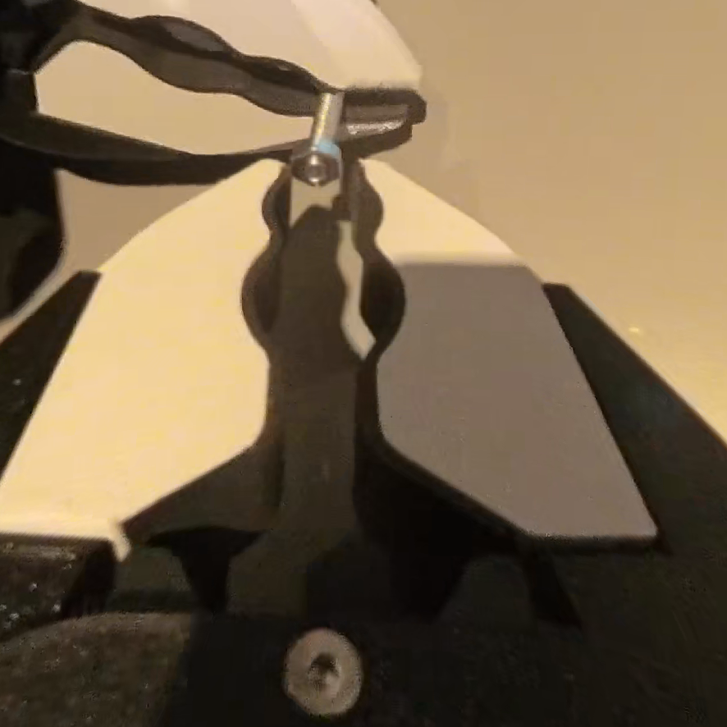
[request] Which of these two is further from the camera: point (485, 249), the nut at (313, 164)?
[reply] The nut at (313, 164) is deeper.
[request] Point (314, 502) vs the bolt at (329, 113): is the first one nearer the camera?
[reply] No
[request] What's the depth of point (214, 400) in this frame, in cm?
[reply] I'd say 7.6 cm.
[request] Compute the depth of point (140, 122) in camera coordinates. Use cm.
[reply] It's about 15.5 cm away.
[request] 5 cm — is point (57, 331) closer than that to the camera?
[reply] No
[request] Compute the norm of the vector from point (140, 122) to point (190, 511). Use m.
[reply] Straight line: 0.119 m.
